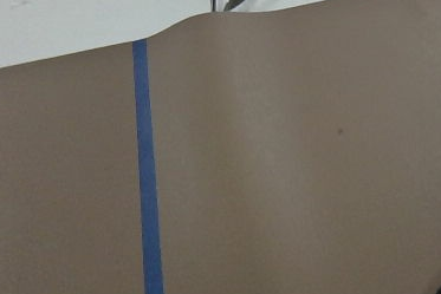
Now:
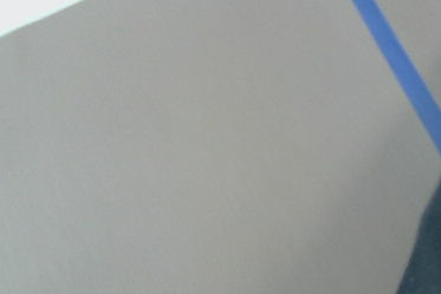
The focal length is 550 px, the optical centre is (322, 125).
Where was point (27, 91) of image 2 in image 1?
out of view
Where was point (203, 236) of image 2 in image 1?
out of view
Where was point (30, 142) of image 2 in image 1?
out of view
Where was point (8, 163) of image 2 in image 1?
out of view
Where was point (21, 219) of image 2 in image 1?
out of view
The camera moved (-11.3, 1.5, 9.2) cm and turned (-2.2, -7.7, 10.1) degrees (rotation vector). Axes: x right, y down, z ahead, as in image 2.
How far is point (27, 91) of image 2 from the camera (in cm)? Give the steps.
Same point in image 1: out of view, so can't triangulate
Depth by eye ≈ 32.5 cm
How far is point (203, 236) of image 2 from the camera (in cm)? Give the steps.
Same point in image 1: out of view, so can't triangulate
Depth by eye ≈ 25.5 cm
